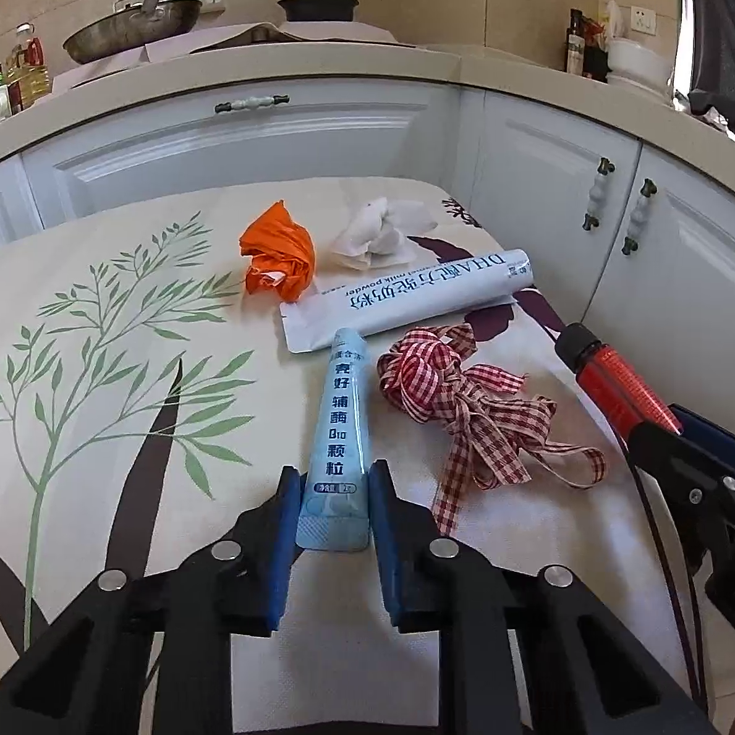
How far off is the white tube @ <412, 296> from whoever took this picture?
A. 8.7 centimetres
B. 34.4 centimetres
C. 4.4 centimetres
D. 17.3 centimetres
D.
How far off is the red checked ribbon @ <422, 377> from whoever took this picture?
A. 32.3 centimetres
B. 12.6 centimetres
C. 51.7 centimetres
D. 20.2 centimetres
B.
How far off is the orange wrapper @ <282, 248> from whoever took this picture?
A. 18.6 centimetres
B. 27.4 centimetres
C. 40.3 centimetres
A.
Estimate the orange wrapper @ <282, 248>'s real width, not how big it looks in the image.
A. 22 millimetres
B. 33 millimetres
B.
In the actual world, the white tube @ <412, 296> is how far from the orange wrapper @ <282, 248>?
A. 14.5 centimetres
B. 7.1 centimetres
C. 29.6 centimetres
B.
